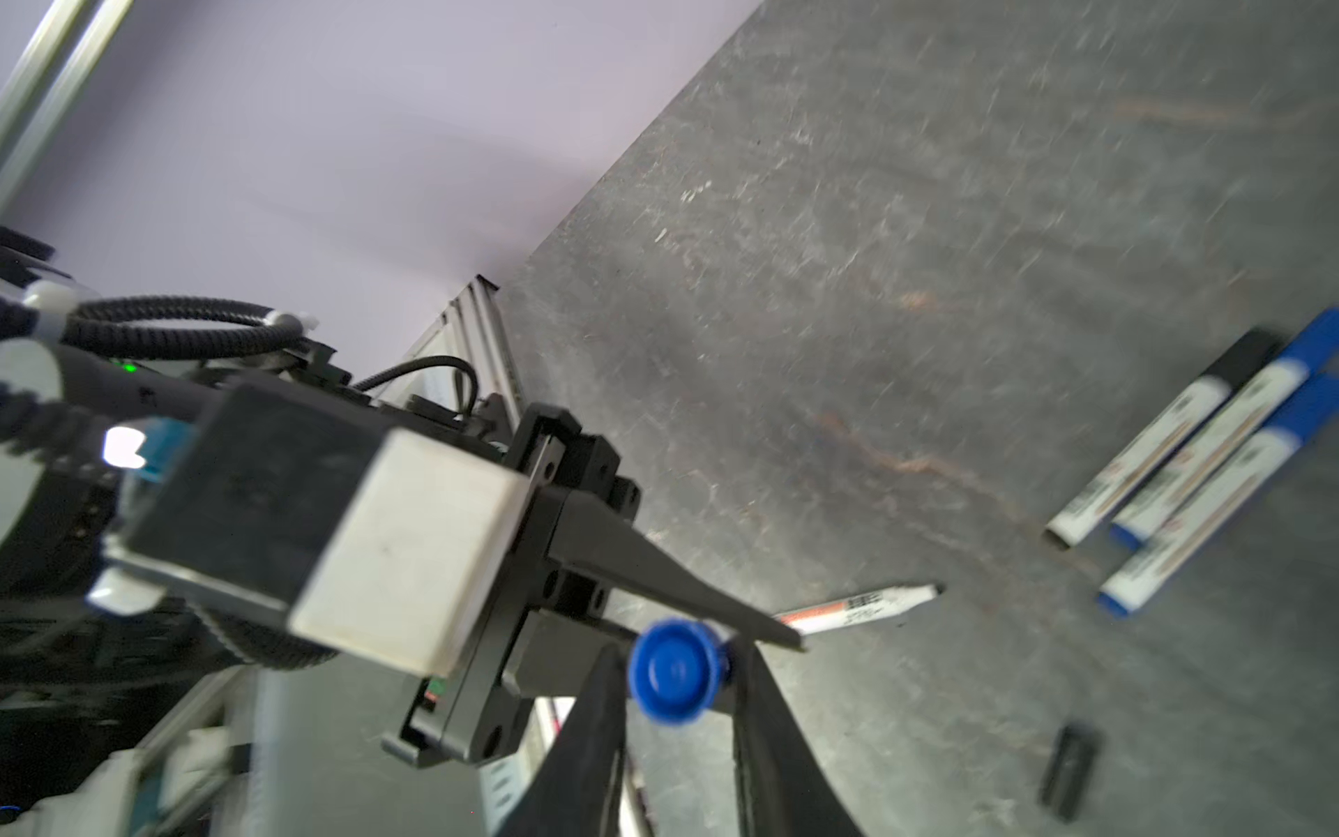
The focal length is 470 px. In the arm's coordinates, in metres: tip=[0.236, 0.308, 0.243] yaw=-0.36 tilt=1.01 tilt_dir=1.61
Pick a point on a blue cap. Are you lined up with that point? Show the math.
Blue cap: at (681, 664)
Going straight down, the gripper lands at: (879, 645)
Error right in the image: about 0.013 m (measured parallel to the ground, though from here the point appears left of the landing spot)
Error up in the image: about 0.002 m
Image right, in the arm's axes = (cos(yaw), sin(yaw)) = (cos(-0.36), sin(-0.36)) = (0.936, -0.352)
Image up, in the arm's axes = (-sin(yaw), cos(yaw)) = (0.352, 0.936)
Move = error right * image right + error up * image up = 0.013 * (0.936, -0.352) + 0.002 * (0.352, 0.936) = (0.013, -0.003) m
Goal = tip + move = (0.236, 0.308) + (0.013, -0.003) = (0.249, 0.305) m
Length of the move = sqrt(0.013^2 + (-0.003)^2) = 0.013 m
Lined up (within 0.02 m)? 0.013 < 0.02, so yes
